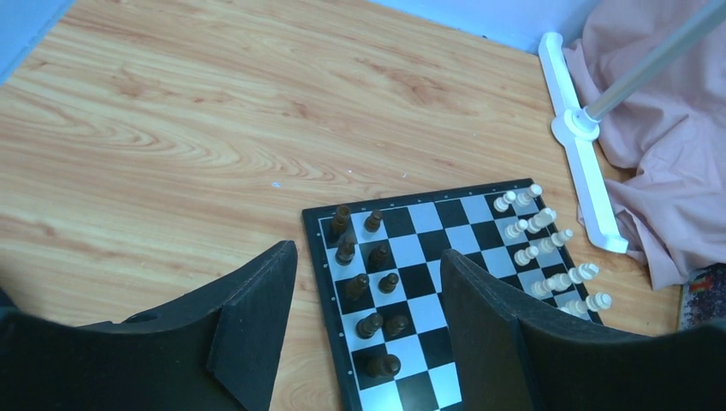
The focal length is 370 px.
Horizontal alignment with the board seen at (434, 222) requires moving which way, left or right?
Right, judging by the image.
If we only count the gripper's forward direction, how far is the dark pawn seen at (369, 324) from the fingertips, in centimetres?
3.9 centimetres.
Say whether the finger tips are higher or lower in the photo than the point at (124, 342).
In the photo, the finger tips appear higher than the point at (124, 342).
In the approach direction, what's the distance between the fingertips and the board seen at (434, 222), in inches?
Still 6.3 inches.
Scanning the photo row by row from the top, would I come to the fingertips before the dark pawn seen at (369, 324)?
Yes.
